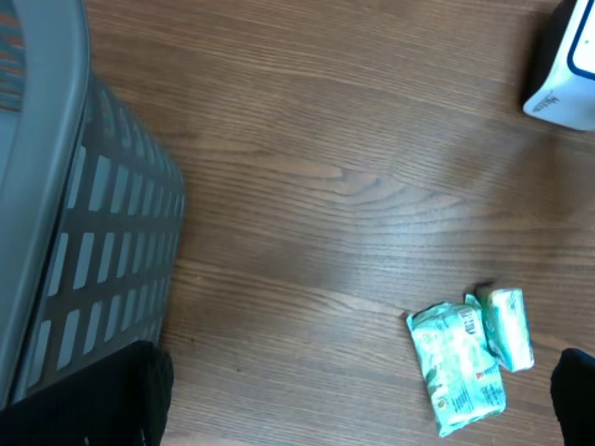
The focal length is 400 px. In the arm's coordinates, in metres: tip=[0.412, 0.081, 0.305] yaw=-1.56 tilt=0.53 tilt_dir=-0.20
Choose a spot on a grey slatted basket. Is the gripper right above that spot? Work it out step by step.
Grey slatted basket: at (62, 280)
Where the gripper would land: (320, 275)
Error right in the image ≈ -0.115 m
Error up in the image ≈ 0.014 m
Image right, in the arm's axes = (cos(yaw), sin(yaw)) = (cos(-1.56), sin(-1.56)) = (0.011, -1.000)
Image up, in the arm's axes = (-sin(yaw), cos(yaw)) = (1.000, 0.011)
Move = error right × image right + error up × image up = -0.115 × (0.011, -1.000) + 0.014 × (1.000, 0.011) = (0.013, 0.115) m
New position = tip + move = (0.412, 0.081) + (0.013, 0.115) = (0.425, 0.196) m
Distance to move = √(0.013² + 0.115²) = 0.116 m
Lined up (within 0.02 m)? 0.116 ≥ 0.02, so no
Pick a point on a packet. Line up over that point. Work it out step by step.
Packet: at (459, 366)
Where the gripper would land: (320, 275)
Error right in the image ≈ 0.132 m
Error up in the image ≈ -0.084 m
Image right, in the arm's axes = (cos(yaw), sin(yaw)) = (cos(-1.56), sin(-1.56)) = (0.011, -1.000)
Image up, in the arm's axes = (-sin(yaw), cos(yaw)) = (1.000, 0.011)
Move = error right × image right + error up × image up = 0.132 × (0.011, -1.000) + (-0.084) × (1.000, 0.011) = (-0.083, -0.133) m
New position = tip + move = (0.412, 0.081) + (-0.083, -0.133) = (0.329, -0.052) m
Distance to move = √((-0.083)² + (-0.133)²) = 0.157 m
Lined up before moving (within 0.02 m)? 0.157 ≥ 0.02, so no
